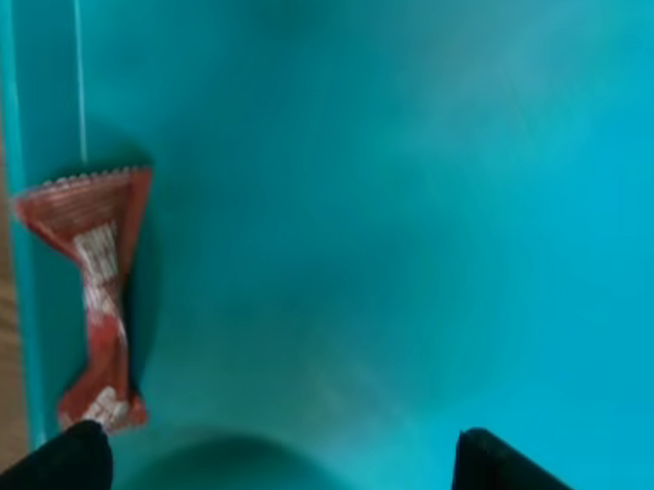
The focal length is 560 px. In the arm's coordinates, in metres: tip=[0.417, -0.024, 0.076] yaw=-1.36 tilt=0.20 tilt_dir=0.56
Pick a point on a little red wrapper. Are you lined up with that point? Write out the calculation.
Little red wrapper: at (93, 303)
Where the gripper would land: (300, 296)
Gap right in the image ≈ -0.059 m
Gap up in the image ≈ 0.002 m
Image right, in the arm's axes = (cos(yaw), sin(yaw)) = (cos(-1.36), sin(-1.36)) = (0.209, -0.978)
Image up, in the arm's axes = (-sin(yaw), cos(yaw)) = (0.978, 0.209)
Move = gap right * image right + gap up * image up = -0.059 * (0.209, -0.978) + 0.002 * (0.978, 0.209) = (-0.010, 0.058) m
Goal = tip + move = (0.417, -0.024) + (-0.010, 0.058) = (0.407, 0.034) m
Length of the move = sqrt((-0.010)^2 + 0.058^2) = 0.059 m
Lined up (within 0.02 m)? 0.059 >= 0.02, so no
